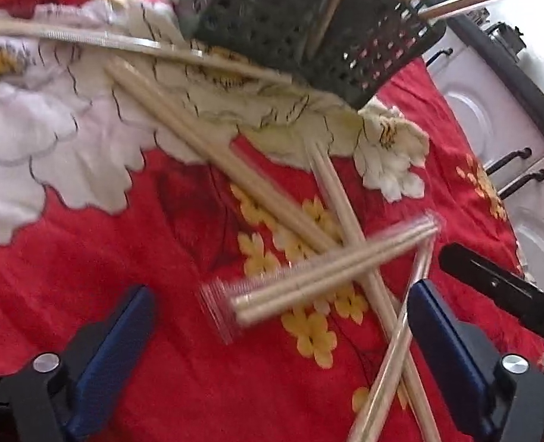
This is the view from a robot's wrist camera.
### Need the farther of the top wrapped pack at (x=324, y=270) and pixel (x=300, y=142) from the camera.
pixel (x=300, y=142)

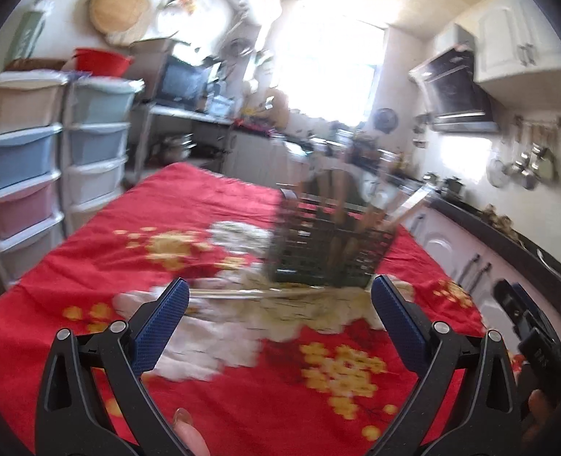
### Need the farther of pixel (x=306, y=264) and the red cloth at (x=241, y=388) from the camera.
pixel (x=306, y=264)

